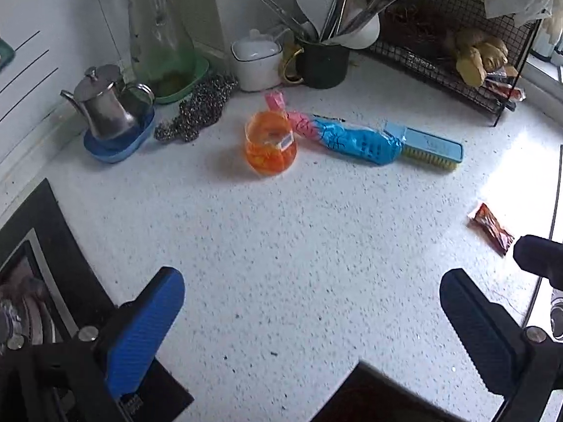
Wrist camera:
(1) For the longest reach from an image edge to the red-brown sachet at pixel x=492, y=228, should the arm enter from the left or right edge?
Solution: left
(2) Would a block dropped immediately to the image-left of the orange plastic cup crowd the space between the orange plastic cup and the red-brown sachet at pixel x=492, y=228?
Solution: no
